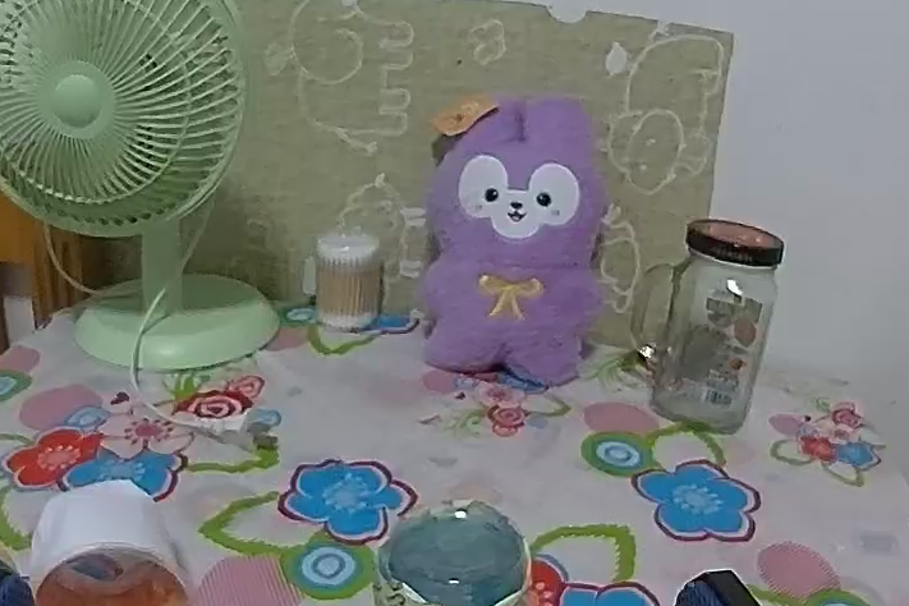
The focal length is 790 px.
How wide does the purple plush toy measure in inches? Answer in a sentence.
To fit around the purple plush toy, the fingers should spread 4.9 inches.

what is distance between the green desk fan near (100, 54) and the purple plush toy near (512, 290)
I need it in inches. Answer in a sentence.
The actual distance between the green desk fan near (100, 54) and the purple plush toy near (512, 290) is close to 13.3 inches.

